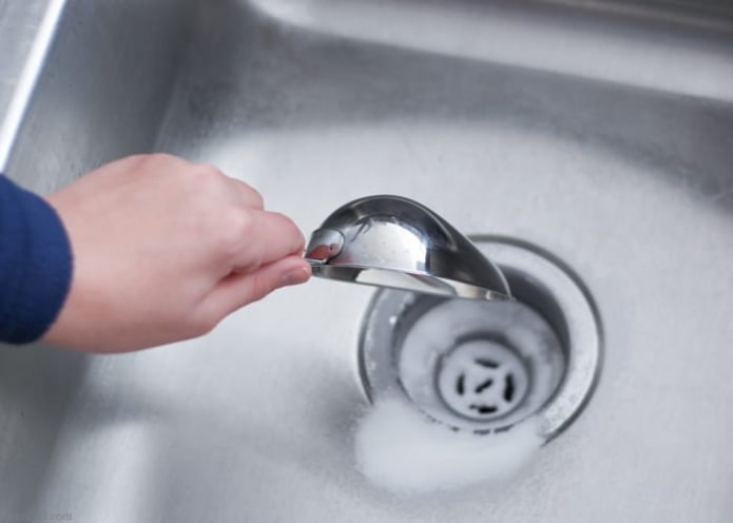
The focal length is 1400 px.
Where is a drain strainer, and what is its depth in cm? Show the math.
Location: (488, 347)
Endpoints: (360, 362), (598, 336)
Size in the image = √((598 − 360)² + (362 − 336)²) = 239 px
Actual size ≈ 11.2 cm
Distance = focal length × actual size / size in the image = 1400 × 11.2 / 239 = 65.6 cm
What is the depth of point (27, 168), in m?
0.562
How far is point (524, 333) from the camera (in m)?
0.664
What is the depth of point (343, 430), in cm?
62.5
